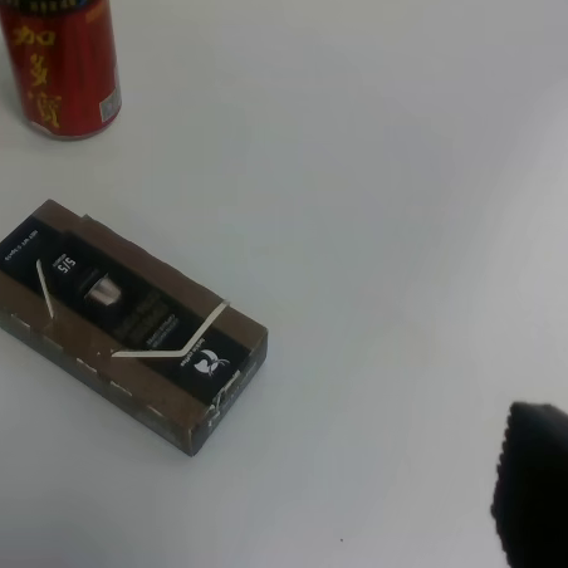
[request] In the gripper's camera frame: up or down to point at the red can @ [53, 8]?
[reply] up
[request] How much further along its pointing direction must the tool tip go to reach the level of the red can @ [53, 8]?
[reply] 345 mm
[request] Need to know: does aligning with the red can @ [53, 8] require a leftward move of the jaws?
[reply] yes
